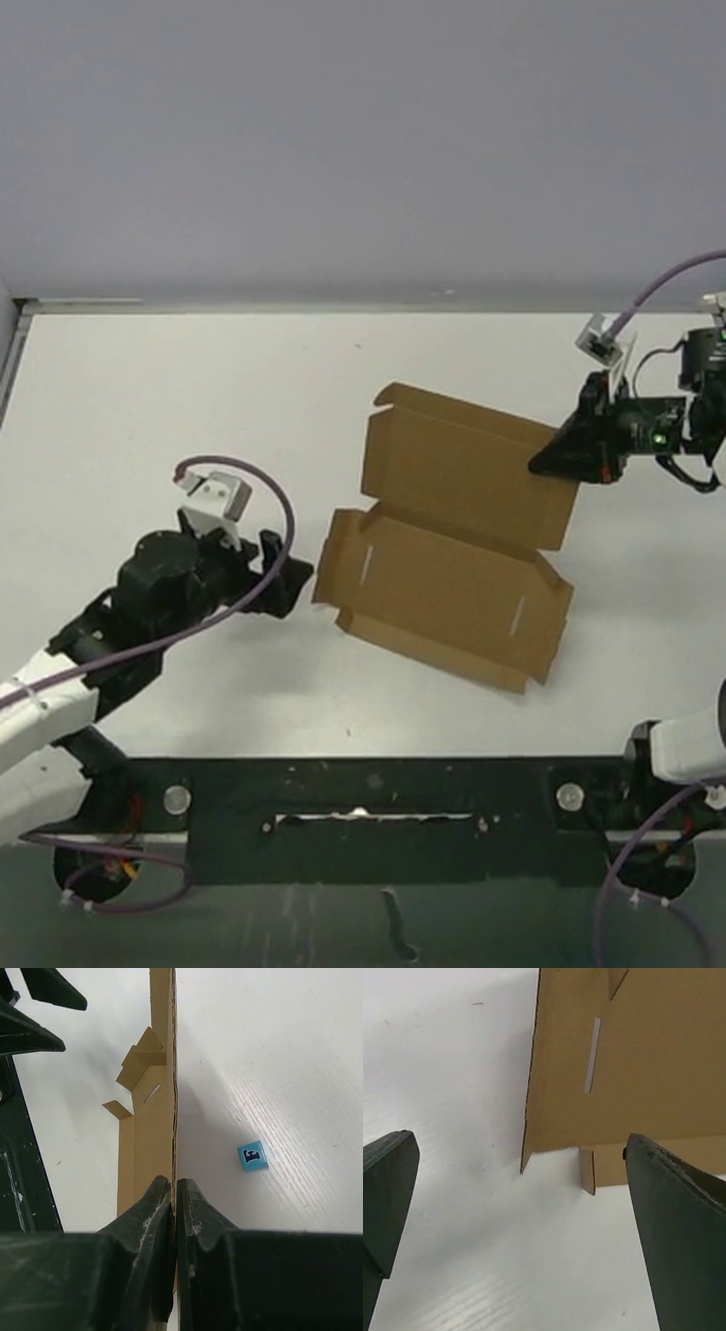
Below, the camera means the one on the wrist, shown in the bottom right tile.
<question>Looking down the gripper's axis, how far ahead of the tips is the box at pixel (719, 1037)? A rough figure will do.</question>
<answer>119mm</answer>
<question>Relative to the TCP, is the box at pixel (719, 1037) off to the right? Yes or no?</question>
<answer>yes</answer>
